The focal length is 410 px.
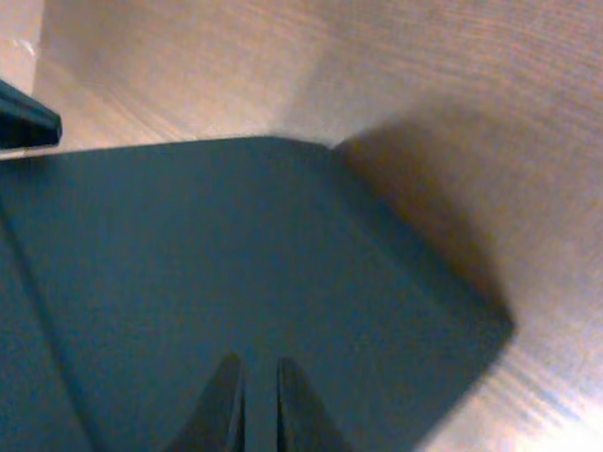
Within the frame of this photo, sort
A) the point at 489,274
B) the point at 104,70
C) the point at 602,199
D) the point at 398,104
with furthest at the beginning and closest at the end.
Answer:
1. the point at 104,70
2. the point at 398,104
3. the point at 489,274
4. the point at 602,199

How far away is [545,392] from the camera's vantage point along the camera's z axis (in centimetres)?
28.3

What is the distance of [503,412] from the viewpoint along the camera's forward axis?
298mm

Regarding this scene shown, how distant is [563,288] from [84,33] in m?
0.723

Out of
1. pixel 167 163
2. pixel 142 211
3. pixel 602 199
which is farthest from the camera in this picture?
pixel 602 199

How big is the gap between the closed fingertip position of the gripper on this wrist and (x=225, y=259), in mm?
109

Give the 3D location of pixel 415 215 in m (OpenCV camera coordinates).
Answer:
(0.087, -0.008, 0.327)

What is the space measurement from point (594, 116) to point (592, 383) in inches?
6.42

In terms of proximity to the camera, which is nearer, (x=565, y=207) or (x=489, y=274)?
(x=565, y=207)

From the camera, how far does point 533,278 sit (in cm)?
28.4

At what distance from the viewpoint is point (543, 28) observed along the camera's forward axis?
0.272 meters

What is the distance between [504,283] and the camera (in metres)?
0.294

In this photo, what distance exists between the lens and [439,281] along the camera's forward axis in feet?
0.965

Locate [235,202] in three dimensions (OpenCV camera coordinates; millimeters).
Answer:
(-39, -14, 238)

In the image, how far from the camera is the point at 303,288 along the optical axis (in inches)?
8.40

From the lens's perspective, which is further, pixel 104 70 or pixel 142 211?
pixel 104 70

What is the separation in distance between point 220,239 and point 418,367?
0.121 metres

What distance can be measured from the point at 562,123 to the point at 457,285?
12.3 centimetres

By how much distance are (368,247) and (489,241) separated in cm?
8.9

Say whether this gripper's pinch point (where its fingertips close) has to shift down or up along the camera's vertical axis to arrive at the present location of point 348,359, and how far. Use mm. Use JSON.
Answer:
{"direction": "down", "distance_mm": 27}

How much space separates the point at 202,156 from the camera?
0.843 feet

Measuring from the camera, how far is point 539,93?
0.276 meters

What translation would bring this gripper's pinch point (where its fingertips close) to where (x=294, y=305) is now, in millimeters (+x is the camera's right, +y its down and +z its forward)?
(6, 4, 106)

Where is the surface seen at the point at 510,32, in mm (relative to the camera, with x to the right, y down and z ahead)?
(138, -129, 283)

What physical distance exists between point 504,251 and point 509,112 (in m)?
0.094

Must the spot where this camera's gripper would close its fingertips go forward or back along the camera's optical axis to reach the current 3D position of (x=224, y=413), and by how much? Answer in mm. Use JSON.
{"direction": "back", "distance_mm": 30}

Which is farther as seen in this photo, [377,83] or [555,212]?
[377,83]
